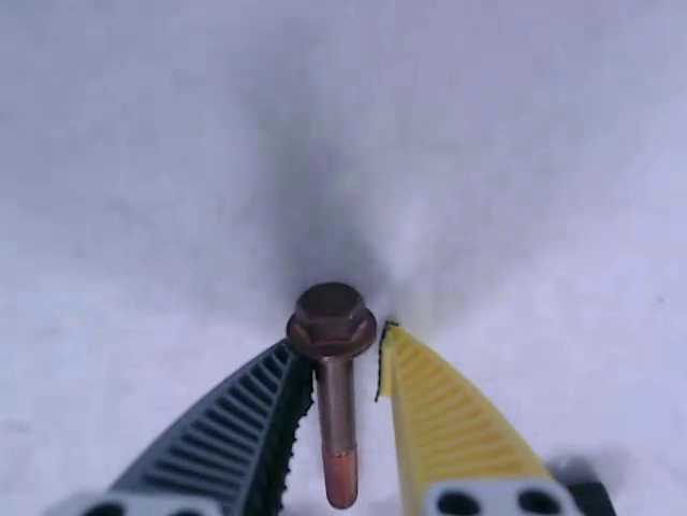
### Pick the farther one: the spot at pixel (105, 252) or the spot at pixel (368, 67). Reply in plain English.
For the spot at pixel (105, 252) versus the spot at pixel (368, 67), the deeper object is the spot at pixel (105, 252).

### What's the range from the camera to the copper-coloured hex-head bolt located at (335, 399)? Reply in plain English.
The copper-coloured hex-head bolt located at (335, 399) sits 4.7 inches from the camera.

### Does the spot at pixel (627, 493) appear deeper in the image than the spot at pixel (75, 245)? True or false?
True.

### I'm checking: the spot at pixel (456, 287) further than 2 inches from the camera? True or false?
True.

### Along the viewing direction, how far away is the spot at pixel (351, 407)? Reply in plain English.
The spot at pixel (351, 407) sits 4.9 inches from the camera.

